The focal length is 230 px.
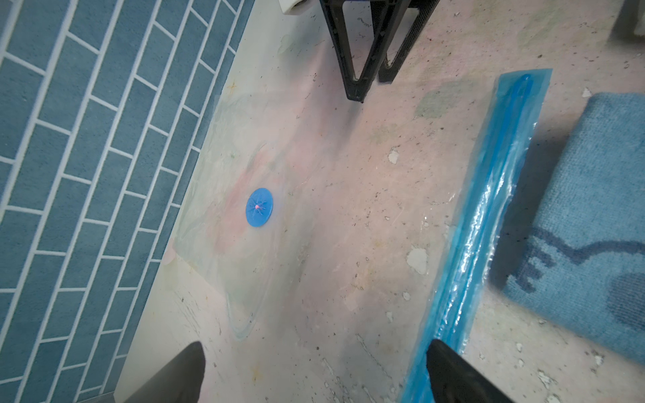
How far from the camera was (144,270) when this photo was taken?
0.45m

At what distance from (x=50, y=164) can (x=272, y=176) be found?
32.1cm

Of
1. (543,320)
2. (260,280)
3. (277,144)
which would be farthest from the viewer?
(277,144)

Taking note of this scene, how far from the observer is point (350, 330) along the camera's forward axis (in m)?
0.22

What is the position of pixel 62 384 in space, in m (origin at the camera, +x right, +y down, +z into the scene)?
(-0.441, 0.273, 0.391)

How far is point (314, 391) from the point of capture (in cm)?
22.8

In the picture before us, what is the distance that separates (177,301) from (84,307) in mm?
161

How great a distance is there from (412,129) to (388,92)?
0.06 meters

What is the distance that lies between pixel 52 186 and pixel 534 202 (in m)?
0.57

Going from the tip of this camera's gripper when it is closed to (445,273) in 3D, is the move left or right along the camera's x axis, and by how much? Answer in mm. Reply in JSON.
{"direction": "right", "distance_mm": 107}

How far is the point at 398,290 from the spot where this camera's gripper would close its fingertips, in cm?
13.3

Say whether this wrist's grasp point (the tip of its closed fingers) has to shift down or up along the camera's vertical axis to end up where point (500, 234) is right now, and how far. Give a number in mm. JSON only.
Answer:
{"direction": "up", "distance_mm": 37}

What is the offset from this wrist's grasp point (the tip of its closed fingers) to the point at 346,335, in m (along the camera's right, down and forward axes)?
(0.031, 0.059, 0.127)

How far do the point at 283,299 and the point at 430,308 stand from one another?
16.1 centimetres

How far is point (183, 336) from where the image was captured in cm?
36.4

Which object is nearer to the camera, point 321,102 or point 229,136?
point 321,102

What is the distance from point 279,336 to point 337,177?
186 millimetres

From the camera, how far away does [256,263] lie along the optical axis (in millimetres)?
307

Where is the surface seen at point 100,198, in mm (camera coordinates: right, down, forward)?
(-359, -27, 377)

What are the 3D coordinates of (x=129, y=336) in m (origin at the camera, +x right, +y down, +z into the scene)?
(-0.377, 0.229, 0.459)

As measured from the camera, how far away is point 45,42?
30.0 centimetres

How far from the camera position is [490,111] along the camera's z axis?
192mm

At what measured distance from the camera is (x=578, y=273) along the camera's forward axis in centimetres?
12.8

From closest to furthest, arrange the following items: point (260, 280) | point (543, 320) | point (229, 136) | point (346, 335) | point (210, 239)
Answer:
point (543, 320), point (346, 335), point (260, 280), point (210, 239), point (229, 136)

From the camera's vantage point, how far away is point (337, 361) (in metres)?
0.22

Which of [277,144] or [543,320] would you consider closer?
[543,320]
